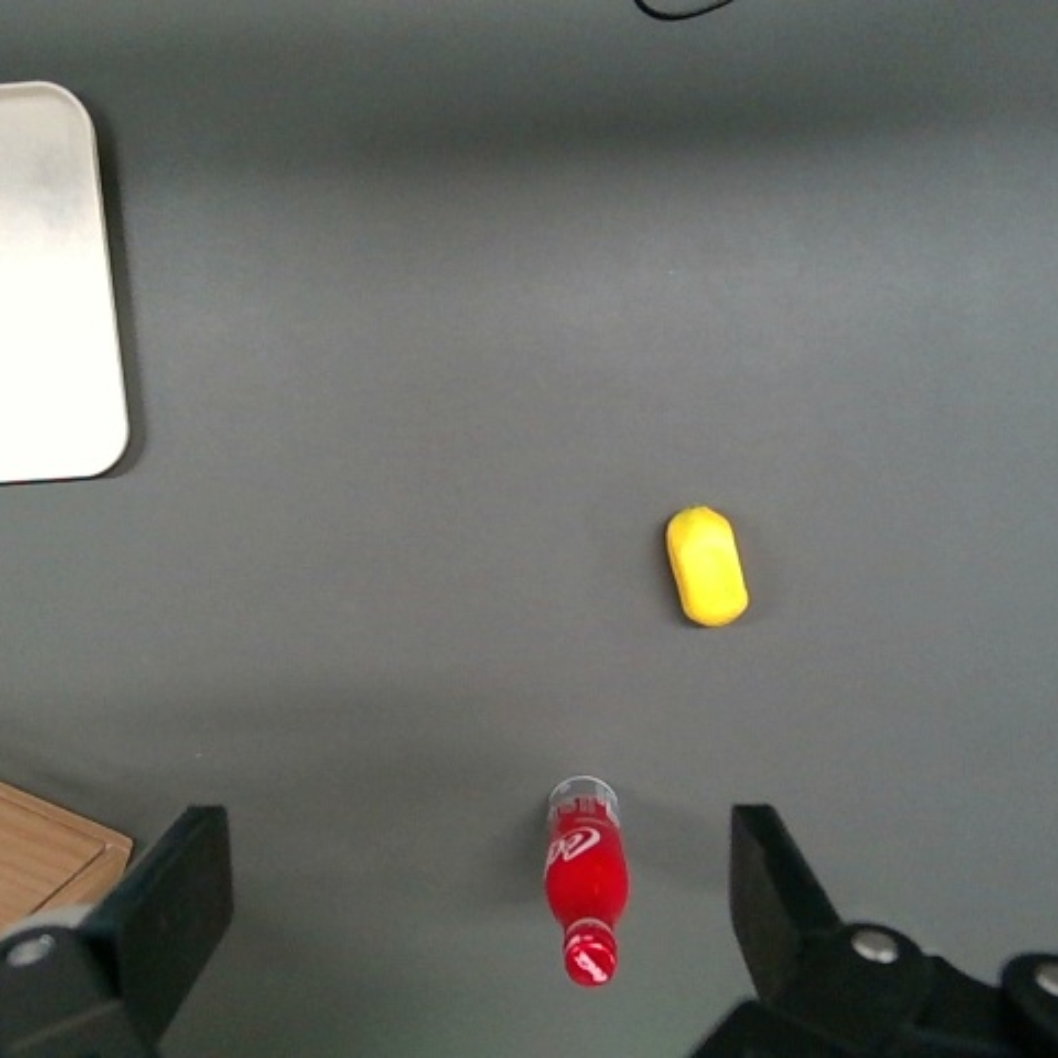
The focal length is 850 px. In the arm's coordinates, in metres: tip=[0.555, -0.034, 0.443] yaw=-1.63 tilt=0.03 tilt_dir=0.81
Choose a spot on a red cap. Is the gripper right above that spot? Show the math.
Red cap: pixel (589, 942)
Where the gripper would land: (530, 536)
Offset right in the picture ≈ 0.033 m
Offset up in the picture ≈ -0.197 m
Picture right, in the arm's axes = (cos(yaw), sin(yaw)) = (cos(-1.63), sin(-1.63)) = (-0.059, -0.998)
Picture up, in the arm's axes = (-sin(yaw), cos(yaw)) = (0.998, -0.059)
Move = offset right × picture right + offset up × picture up = 0.033 × (-0.059, -0.998) + (-0.197) × (0.998, -0.059) = (-0.199, -0.021) m
Target = tip + move = (0.555, -0.034) + (-0.199, -0.021) = (0.356, -0.055) m
Distance to move = √((-0.199)² + (-0.021)²) = 0.200 m
Lined up (within 0.02 m)? 0.200 ≥ 0.02, so no
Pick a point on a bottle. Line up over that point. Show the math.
Bottle: pixel (585, 871)
Where the gripper would land: (530, 536)
Offset right in the picture ≈ 0.032 m
Offset up in the picture ≈ -0.188 m
Picture right, in the arm's axes = (cos(yaw), sin(yaw)) = (cos(-1.63), sin(-1.63)) = (-0.059, -0.998)
Picture up, in the arm's axes = (-sin(yaw), cos(yaw)) = (0.998, -0.059)
Move = offset right × picture right + offset up × picture up = 0.032 × (-0.059, -0.998) + (-0.188) × (0.998, -0.059) = (-0.190, -0.021) m
Target = tip + move = (0.555, -0.034) + (-0.190, -0.021) = (0.365, -0.055) m
Distance to move = √((-0.190)² + (-0.021)²) = 0.191 m
Lined up already (within 0.02 m)? 0.191 ≥ 0.02, so no
